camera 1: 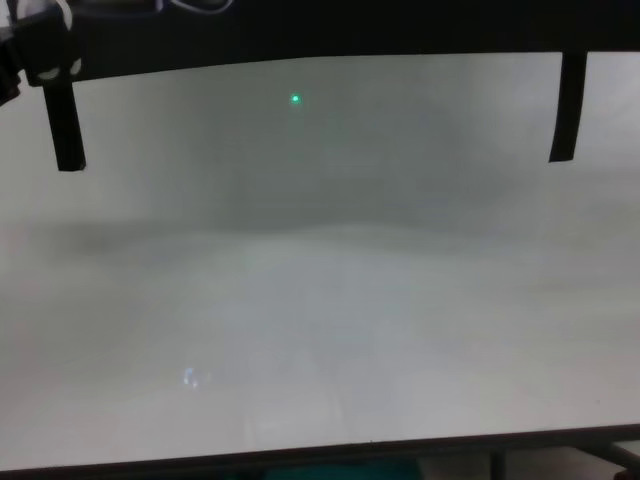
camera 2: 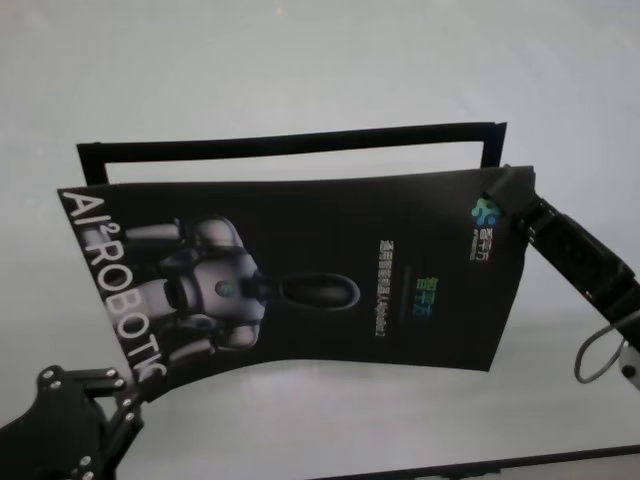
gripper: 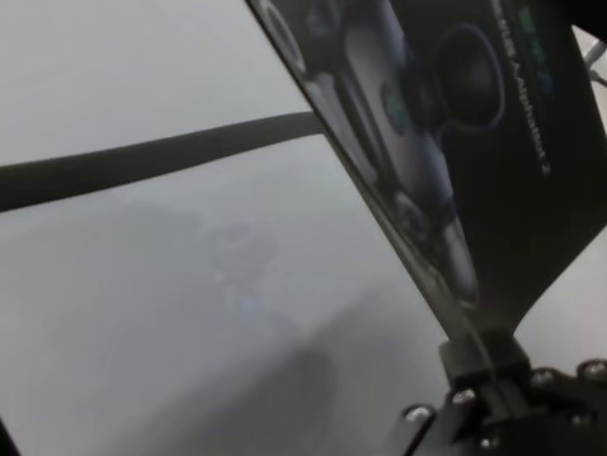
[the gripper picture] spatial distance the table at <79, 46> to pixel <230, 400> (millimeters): 147
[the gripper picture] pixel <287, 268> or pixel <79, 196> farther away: pixel <287, 268>
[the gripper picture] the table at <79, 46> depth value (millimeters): 296
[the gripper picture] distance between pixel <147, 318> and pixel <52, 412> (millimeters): 48
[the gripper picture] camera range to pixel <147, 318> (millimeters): 260
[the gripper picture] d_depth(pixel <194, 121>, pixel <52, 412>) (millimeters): 106
